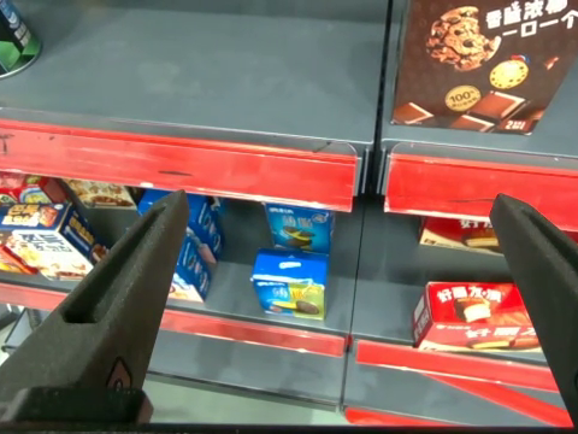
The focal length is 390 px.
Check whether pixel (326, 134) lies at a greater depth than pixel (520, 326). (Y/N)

N

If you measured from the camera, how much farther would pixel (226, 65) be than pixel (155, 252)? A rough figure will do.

Approx. 227 mm

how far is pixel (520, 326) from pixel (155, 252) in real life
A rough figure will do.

Approx. 511 mm

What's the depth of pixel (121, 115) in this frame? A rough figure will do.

Approx. 299 mm

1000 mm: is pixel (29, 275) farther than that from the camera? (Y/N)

N

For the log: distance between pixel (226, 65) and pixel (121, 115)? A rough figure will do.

Approx. 92 mm

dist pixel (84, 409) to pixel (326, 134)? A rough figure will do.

Approx. 248 mm

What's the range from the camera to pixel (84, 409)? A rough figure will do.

Approx. 62 mm

